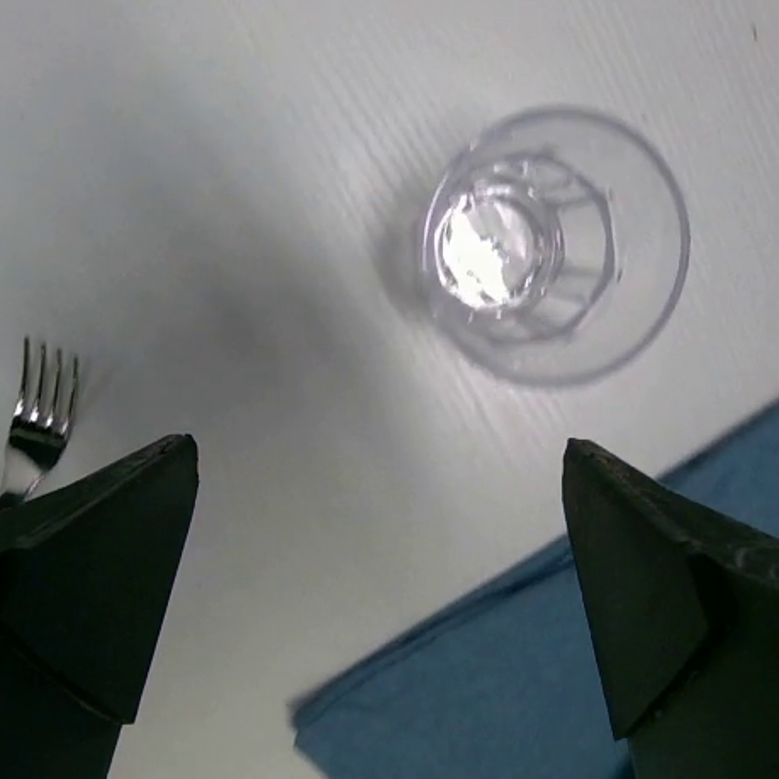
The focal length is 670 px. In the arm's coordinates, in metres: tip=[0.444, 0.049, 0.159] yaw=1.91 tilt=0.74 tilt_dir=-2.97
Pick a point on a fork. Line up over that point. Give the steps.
Fork: pixel (41, 430)
Where the gripper would land: (338, 363)
Error right in the picture ≈ -0.129 m
Error up in the picture ≈ -0.028 m
Picture right, in the arm's axes = (cos(yaw), sin(yaw)) = (cos(1.91), sin(1.91)) = (-0.333, 0.943)
Picture up, in the arm's axes = (-sin(yaw), cos(yaw)) = (-0.943, -0.333)
Move = error right * picture right + error up * picture up = -0.129 * (-0.333, 0.943) + (-0.028) * (-0.943, -0.333) = (0.069, -0.112) m
Goal = tip + move = (0.444, 0.049) + (0.069, -0.112) = (0.513, -0.063) m
Distance to move = sqrt(0.069^2 + (-0.112)^2) = 0.132 m
Lined up to begin with (within 0.02 m)? 0.132 >= 0.02, so no
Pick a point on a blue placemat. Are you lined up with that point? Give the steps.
Blue placemat: pixel (486, 693)
Where the gripper would land: (338, 363)
Error right in the picture ≈ 0.069 m
Error up in the picture ≈ -0.164 m
Picture right, in the arm's axes = (cos(yaw), sin(yaw)) = (cos(1.91), sin(1.91)) = (-0.333, 0.943)
Picture up, in the arm's axes = (-sin(yaw), cos(yaw)) = (-0.943, -0.333)
Move = error right * picture right + error up * picture up = 0.069 * (-0.333, 0.943) + (-0.164) * (-0.943, -0.333) = (0.132, 0.120) m
Goal = tip + move = (0.444, 0.049) + (0.132, 0.120) = (0.576, 0.169) m
Distance to move = sqrt(0.132^2 + 0.120^2) = 0.178 m
Lined up (within 0.02 m)? 0.178 >= 0.02, so no
